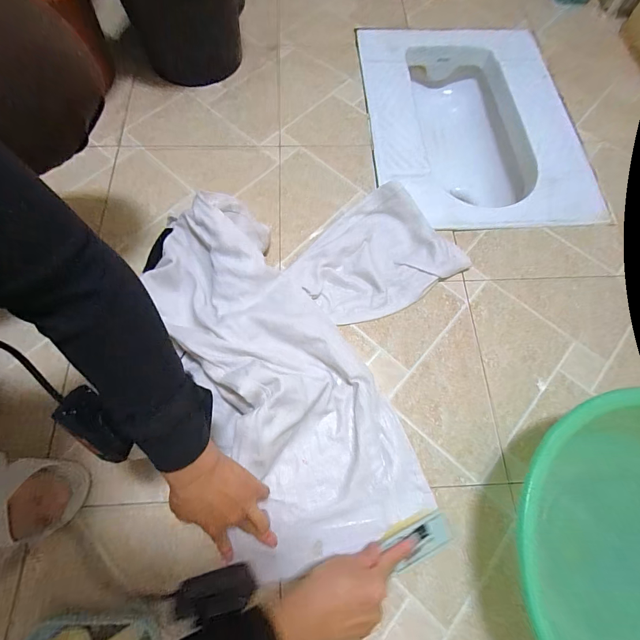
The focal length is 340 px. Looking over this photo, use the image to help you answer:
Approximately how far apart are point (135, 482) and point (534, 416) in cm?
54.0

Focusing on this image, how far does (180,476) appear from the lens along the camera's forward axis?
0.995ft

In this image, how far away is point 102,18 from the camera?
0.685 meters

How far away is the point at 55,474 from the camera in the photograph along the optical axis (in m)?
0.414

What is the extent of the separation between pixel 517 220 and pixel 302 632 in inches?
25.58

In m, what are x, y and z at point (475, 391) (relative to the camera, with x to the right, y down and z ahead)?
(0.224, 0.103, 0.488)

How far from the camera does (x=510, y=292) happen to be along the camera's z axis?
54.8 centimetres

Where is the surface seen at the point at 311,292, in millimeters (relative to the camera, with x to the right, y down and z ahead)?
(-13, -42, 518)

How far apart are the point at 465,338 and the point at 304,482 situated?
31.1cm

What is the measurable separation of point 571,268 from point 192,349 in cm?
60.7

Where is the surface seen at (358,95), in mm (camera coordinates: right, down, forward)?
(80, -460, 695)

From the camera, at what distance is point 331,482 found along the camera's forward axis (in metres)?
0.433

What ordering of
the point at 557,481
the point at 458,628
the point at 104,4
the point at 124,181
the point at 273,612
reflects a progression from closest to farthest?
1. the point at 273,612
2. the point at 458,628
3. the point at 557,481
4. the point at 124,181
5. the point at 104,4

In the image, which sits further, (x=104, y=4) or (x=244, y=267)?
(x=104, y=4)

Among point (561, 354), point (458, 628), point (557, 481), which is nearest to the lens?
point (458, 628)

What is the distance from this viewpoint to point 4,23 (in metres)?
0.292

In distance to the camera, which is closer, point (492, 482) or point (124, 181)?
point (492, 482)

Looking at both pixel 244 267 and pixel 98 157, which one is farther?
pixel 98 157

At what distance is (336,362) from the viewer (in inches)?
18.74

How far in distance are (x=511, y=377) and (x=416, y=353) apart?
0.140 meters

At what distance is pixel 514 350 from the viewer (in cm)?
51.1

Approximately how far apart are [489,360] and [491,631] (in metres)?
0.322

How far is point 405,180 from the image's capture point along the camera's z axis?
61.3 centimetres
